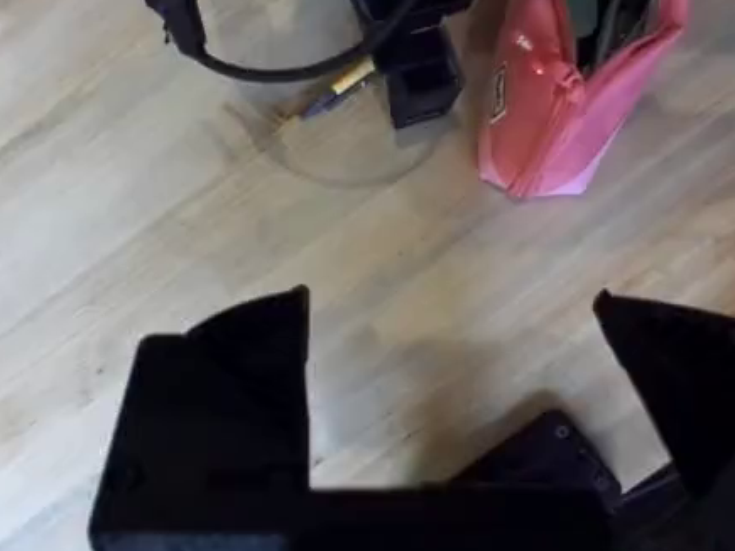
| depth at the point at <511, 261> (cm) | 45.8 |
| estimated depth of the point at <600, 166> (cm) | 46.3 |
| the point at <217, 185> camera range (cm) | 48.1 |
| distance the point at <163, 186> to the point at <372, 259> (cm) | 18.0 |
